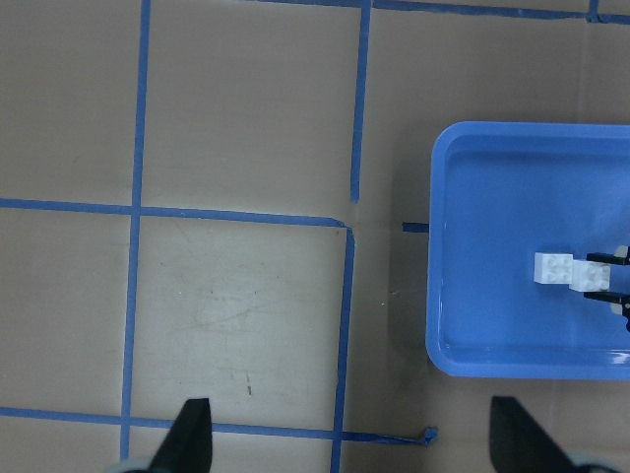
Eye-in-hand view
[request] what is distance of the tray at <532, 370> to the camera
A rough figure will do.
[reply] 19 inches
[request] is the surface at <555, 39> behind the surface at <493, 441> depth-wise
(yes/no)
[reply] Yes
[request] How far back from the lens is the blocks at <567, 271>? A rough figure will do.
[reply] 19 inches
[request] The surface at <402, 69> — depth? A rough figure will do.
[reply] 20 inches
